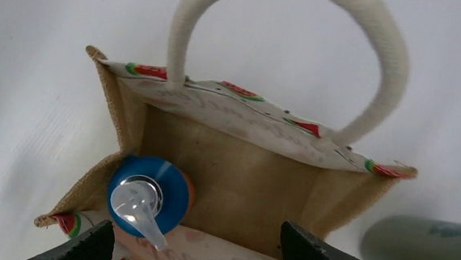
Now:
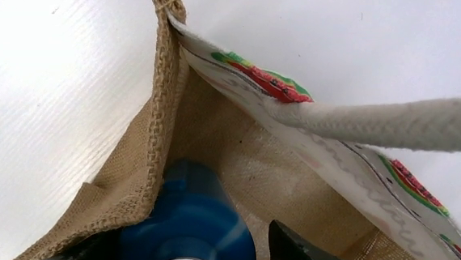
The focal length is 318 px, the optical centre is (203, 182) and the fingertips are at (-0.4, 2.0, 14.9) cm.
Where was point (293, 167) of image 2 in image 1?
[240, 148]
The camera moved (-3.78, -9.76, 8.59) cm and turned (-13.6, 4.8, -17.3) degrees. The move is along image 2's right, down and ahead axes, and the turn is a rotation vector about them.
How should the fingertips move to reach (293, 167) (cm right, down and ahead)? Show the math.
Same point in image 1: (240, 148)
Lens distortion: small
Corrected for the turn = (240, 148) rotated by (13.6, -4.8, 17.3) degrees = (235, 79)
Shift in y = 79 - 167 = -88 px
Pixels from centre = 79 - 182 = -103 px
Depth = (focal length × move down - pixels from centre × move ahead) / shift = (318 × (-9.76) - (-103) × 8.59) / (-88) = (-3103.68 - (-884.77)) / (-88) = -2218.91 / (-88) = 25.2 cm
Right of the camera = (x - centre x) × depth / focal length = (293 - 203) × 25.2 / 318 = 7.1 cm
Down from the camera = (y - centre y) × depth / focal length = (167 - 182) × 25.2 / 318 = -1.2 cm
Offset = (right, down, depth) - fingertips = (7.1, -1.2, 25.2) - (-0.4, 2.0, 14.9) = (7.5, -3.2, 10.3) cm
Between the fingers? no
